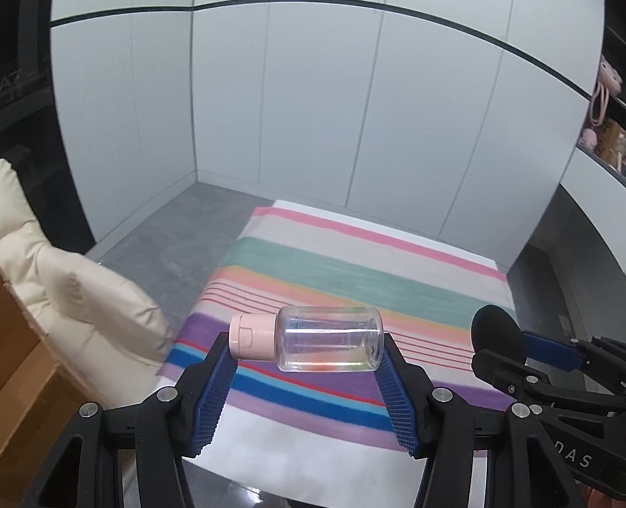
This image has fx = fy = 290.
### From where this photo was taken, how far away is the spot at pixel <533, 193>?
37.4 inches

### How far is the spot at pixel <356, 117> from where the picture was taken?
42.5 inches

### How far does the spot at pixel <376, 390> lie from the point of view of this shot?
13.4 inches

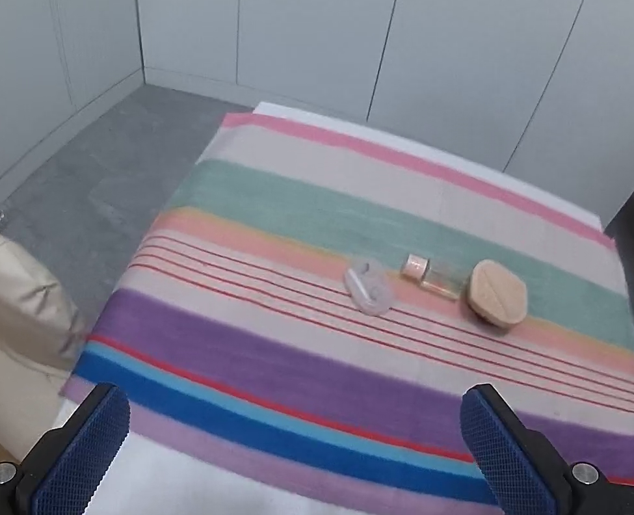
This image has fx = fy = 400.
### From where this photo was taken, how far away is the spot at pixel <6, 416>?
10.8 inches

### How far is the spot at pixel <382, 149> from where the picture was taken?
20.0 inches

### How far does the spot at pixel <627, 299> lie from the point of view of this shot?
16.5 inches

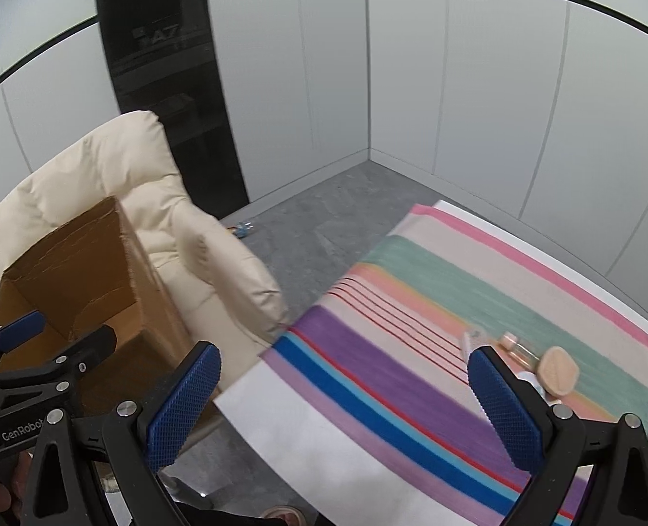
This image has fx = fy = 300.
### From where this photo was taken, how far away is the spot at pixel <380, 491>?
9.6 inches

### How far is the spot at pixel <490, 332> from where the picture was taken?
14.2 inches

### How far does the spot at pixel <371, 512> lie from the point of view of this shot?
9.0 inches

